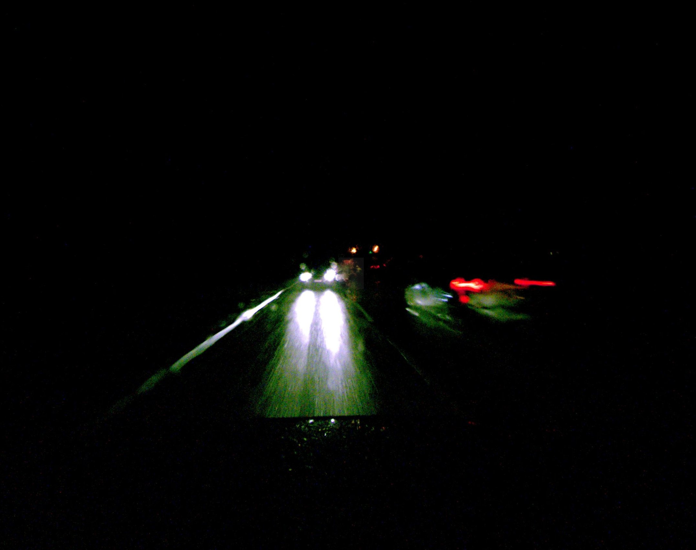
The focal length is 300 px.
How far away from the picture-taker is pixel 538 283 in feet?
16.2

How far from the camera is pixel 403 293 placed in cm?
1678

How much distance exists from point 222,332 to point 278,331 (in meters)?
1.41

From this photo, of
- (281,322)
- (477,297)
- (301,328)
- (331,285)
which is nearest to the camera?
(477,297)

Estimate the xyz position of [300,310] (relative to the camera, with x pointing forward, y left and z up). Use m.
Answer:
(10.78, 1.76, -1.32)

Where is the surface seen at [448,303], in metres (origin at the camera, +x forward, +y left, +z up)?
(6.49, -2.11, -0.60)

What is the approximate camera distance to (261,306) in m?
11.3

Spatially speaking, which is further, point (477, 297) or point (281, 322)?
point (281, 322)

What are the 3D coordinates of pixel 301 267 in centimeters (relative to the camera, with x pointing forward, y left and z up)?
(4642, 742, 117)

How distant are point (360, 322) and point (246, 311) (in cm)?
385

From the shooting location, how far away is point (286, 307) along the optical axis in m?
11.5

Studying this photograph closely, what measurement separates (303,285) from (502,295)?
63.1 feet

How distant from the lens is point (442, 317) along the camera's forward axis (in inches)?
269

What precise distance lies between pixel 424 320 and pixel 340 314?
2.90m

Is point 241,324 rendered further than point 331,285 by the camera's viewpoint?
No

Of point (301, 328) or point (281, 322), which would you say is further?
point (281, 322)

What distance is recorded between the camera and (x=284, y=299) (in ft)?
46.7

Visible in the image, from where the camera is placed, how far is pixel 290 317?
9499 millimetres

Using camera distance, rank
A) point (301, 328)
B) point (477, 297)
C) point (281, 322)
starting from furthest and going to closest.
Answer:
point (281, 322), point (301, 328), point (477, 297)

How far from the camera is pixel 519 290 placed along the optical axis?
485 centimetres

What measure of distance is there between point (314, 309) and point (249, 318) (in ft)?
8.62

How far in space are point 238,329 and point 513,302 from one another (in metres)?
6.31

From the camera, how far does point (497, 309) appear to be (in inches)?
194
